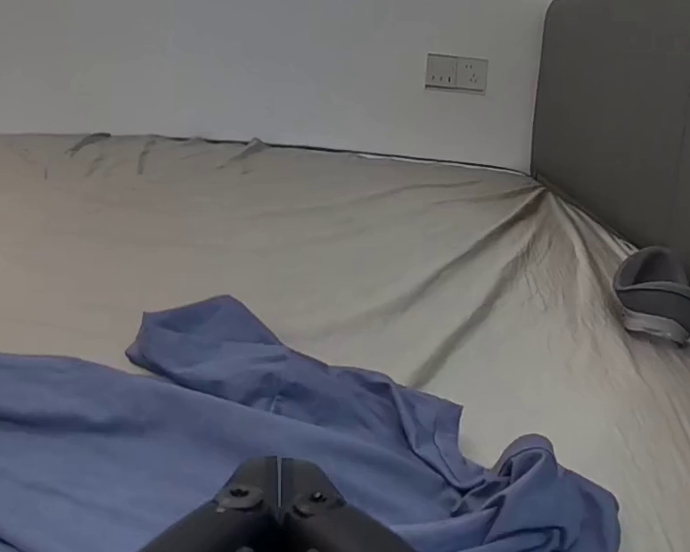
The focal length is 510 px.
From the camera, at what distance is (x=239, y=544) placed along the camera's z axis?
0.077 m

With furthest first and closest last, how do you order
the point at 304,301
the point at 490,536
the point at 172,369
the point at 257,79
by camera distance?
1. the point at 257,79
2. the point at 304,301
3. the point at 172,369
4. the point at 490,536

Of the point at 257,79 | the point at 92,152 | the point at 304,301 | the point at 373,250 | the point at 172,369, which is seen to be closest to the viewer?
the point at 172,369

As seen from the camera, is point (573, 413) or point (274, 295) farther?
point (274, 295)

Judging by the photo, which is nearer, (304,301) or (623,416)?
(623,416)

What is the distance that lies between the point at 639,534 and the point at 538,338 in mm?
270

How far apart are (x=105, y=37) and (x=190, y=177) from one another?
0.685 meters

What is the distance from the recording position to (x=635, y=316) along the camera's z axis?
0.558m

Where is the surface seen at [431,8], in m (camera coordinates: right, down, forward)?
(0.257, -0.736, 1.272)

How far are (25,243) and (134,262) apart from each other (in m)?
0.196

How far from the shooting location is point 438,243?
78.9cm

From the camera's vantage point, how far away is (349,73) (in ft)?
4.445

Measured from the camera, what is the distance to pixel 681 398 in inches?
17.63

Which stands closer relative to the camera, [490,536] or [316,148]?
[490,536]

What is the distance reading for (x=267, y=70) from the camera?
4.428 ft

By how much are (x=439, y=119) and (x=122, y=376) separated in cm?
124.1

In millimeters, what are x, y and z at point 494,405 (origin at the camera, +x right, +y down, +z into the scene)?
(135, 115, 434)

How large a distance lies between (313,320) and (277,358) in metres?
0.119

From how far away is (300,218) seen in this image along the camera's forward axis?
84.1cm

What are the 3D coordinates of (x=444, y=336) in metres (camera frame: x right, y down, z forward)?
(0.107, 0.065, 0.533)

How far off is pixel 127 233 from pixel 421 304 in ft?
1.477

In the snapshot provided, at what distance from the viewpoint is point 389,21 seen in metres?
1.290

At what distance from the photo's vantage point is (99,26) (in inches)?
50.33
